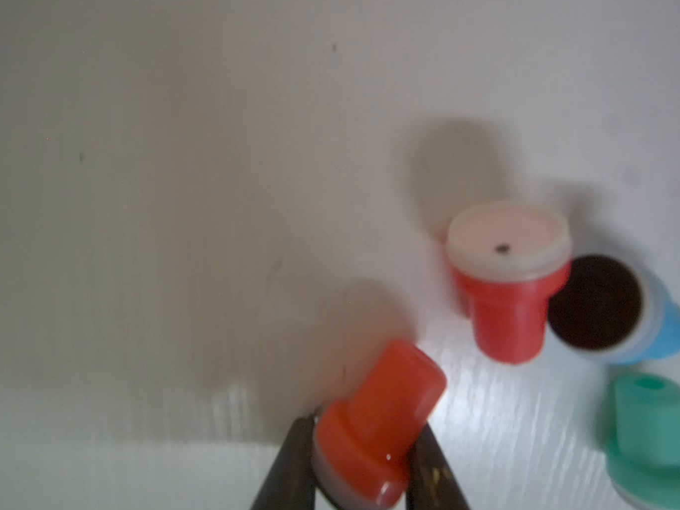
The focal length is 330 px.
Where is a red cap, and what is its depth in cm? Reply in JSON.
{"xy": [370, 426], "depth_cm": 7.8}
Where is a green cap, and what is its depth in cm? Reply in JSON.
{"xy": [663, 480], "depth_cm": 9.6}
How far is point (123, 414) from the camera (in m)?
0.088
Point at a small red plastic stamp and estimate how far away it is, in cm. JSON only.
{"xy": [510, 239], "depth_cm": 7.3}
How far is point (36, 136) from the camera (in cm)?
6.9
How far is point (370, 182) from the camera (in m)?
0.082
